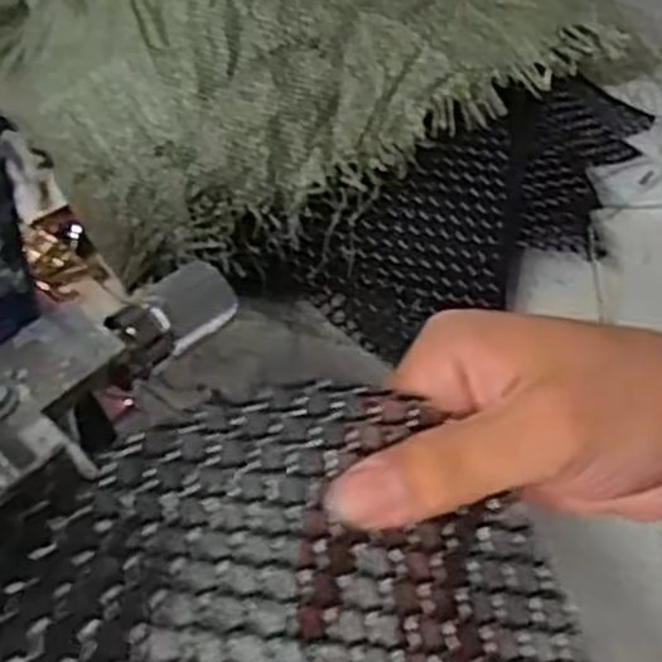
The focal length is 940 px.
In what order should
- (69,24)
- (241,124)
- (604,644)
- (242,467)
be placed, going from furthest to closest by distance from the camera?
1. (69,24)
2. (241,124)
3. (604,644)
4. (242,467)

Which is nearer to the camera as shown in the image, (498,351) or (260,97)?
(498,351)

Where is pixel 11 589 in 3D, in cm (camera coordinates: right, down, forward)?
(-7.3, 5.8, 22.4)

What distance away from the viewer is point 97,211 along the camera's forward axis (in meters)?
0.525

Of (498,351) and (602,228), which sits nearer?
(498,351)

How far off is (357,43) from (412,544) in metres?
0.347

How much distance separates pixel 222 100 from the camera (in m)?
0.518

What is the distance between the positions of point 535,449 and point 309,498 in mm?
61

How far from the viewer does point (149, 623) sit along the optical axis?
22.6 cm

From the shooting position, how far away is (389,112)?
1.723 ft

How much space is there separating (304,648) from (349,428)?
5.5cm

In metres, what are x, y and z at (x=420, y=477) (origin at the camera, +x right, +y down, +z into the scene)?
(0.024, 0.038, 0.253)

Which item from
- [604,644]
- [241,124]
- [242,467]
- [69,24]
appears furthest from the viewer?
[69,24]

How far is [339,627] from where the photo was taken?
242 mm

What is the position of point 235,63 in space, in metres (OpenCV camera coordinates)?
(-0.055, -0.152, 0.522)

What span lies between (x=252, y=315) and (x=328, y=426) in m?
0.300

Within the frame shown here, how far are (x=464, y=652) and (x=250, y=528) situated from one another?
6.3cm

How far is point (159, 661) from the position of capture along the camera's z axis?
22.3 centimetres

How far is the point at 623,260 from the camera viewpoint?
22.35 inches

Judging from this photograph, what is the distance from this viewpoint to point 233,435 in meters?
0.245

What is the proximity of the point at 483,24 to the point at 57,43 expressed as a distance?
0.262m

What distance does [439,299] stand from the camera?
0.533 meters
